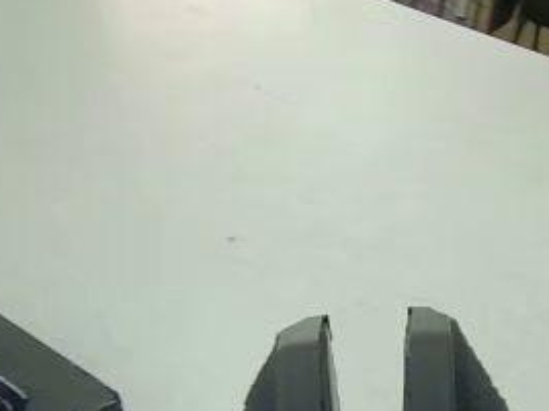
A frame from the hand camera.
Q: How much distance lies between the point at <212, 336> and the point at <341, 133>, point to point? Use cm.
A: Best guess: 21.5 centimeters.
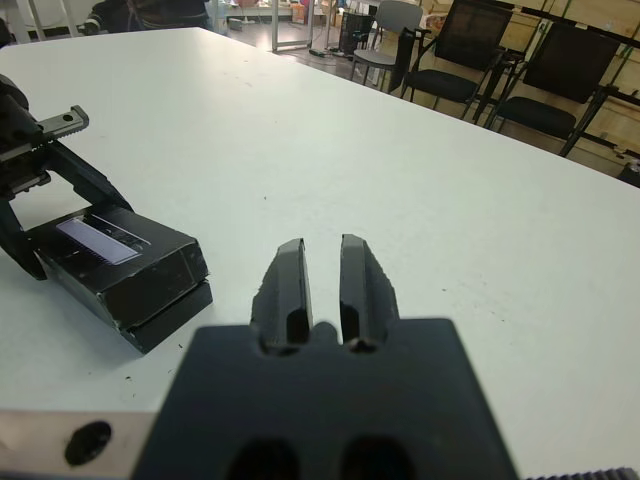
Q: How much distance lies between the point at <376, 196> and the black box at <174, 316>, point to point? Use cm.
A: Best guess: 23.3 centimeters.
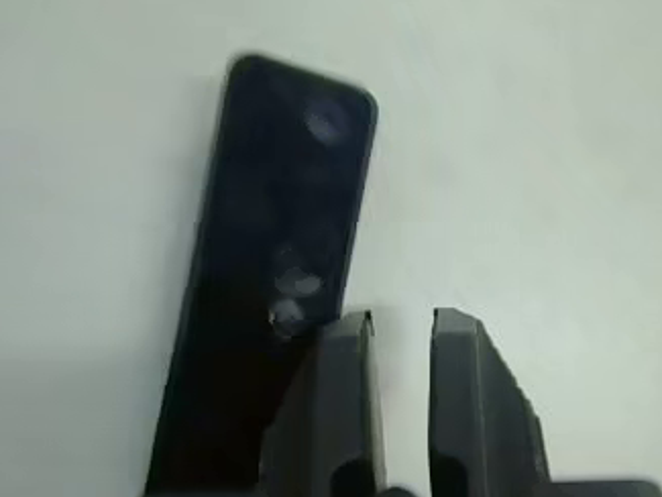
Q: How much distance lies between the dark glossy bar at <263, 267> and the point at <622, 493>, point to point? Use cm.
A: Best guess: 7.9 centimeters.
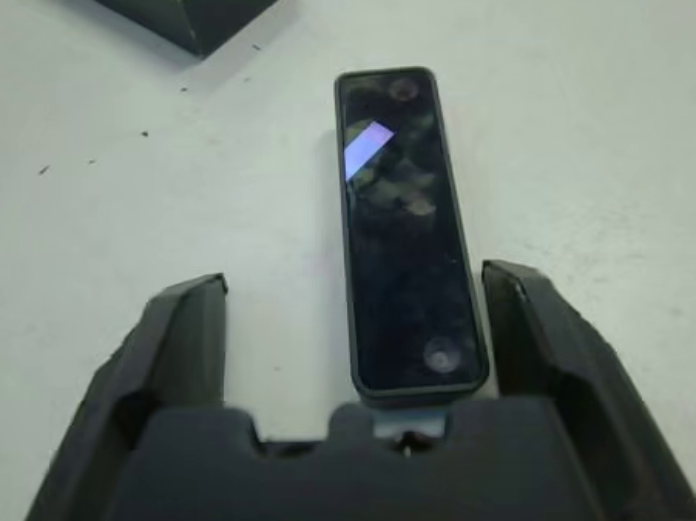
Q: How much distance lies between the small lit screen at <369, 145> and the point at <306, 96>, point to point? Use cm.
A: Best guess: 4.3 centimeters.
